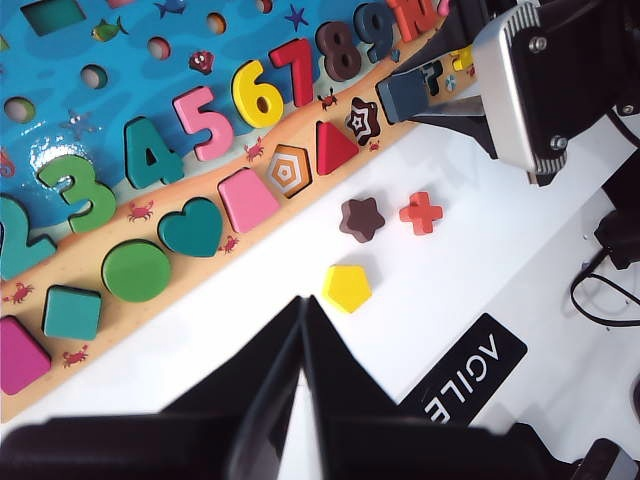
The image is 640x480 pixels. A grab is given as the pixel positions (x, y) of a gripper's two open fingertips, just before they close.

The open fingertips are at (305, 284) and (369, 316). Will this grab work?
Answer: Yes

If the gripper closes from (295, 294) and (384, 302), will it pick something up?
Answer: Yes

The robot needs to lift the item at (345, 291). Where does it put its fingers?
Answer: [[340, 251], [344, 328]]

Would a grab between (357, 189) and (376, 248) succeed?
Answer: Yes

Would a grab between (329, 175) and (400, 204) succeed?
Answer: No

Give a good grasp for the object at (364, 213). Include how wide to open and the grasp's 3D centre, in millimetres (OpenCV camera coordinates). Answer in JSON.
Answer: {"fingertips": [[349, 185], [370, 255]], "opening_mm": 55, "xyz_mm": [25, -16, 342]}

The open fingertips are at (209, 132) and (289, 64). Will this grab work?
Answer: No

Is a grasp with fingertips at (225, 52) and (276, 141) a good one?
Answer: Yes

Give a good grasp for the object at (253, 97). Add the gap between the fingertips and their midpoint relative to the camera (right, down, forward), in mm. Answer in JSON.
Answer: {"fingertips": [[226, 59], [278, 135]], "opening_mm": 55, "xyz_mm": [-47, -90, 287]}

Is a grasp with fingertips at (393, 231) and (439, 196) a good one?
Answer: Yes

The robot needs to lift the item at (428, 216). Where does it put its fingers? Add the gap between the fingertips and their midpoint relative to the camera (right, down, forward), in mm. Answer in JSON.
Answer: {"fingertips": [[398, 191], [436, 235]], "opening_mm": 50, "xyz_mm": [74, -23, 367]}

